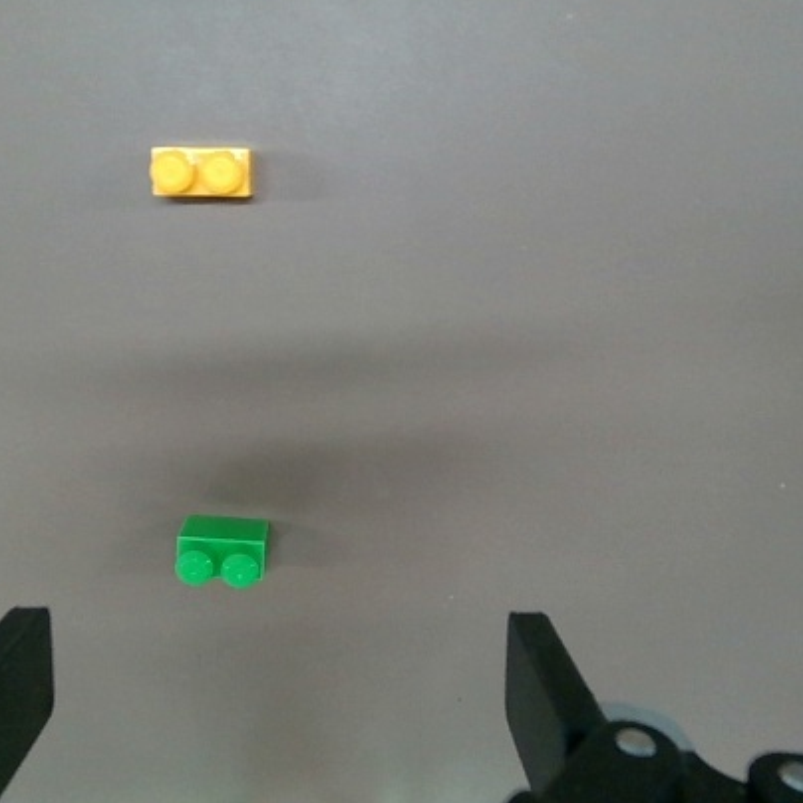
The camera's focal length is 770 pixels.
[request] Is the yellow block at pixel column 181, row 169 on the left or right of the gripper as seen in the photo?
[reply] Left, as far as I can tell.
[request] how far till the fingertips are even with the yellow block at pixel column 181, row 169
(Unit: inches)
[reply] The yellow block at pixel column 181, row 169: 13.3 in.
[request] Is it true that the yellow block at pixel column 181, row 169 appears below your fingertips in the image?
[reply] No.
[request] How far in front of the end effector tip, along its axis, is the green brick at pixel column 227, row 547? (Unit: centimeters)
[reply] About 37.4 cm, forward only.
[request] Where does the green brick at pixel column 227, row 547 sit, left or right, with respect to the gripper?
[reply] I'd say left.
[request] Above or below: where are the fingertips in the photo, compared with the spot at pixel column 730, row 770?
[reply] In the photo, the fingertips are above the spot at pixel column 730, row 770.
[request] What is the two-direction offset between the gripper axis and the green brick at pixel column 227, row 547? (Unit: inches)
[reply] The gripper should go 2.5 in left and 4.8 in down.
